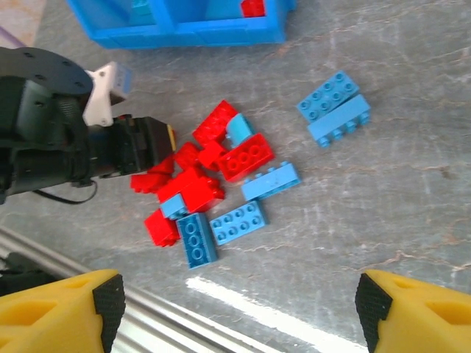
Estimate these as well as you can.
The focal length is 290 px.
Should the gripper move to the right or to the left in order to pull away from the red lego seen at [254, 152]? left
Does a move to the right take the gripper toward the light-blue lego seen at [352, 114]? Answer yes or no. yes
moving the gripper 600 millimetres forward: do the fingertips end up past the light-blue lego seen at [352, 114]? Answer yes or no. yes
